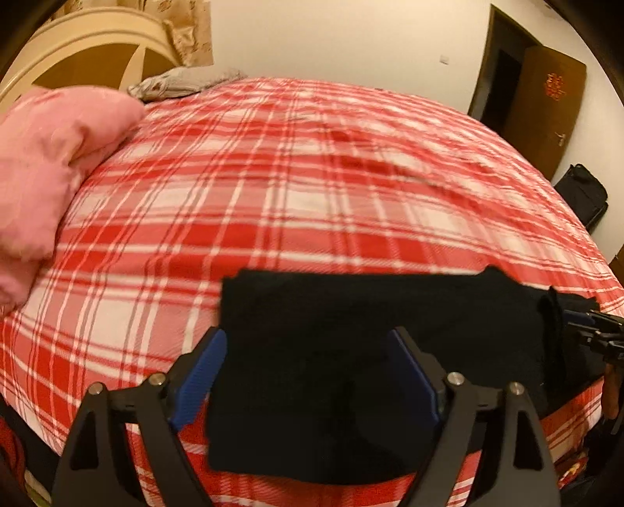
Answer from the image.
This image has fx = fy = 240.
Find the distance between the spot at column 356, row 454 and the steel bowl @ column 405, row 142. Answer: I can't answer that: there isn't a steel bowl in the photo.
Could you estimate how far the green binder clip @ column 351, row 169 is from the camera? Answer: I don't see any green binder clip in this image.
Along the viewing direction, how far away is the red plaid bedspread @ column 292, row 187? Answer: 26.6 cm
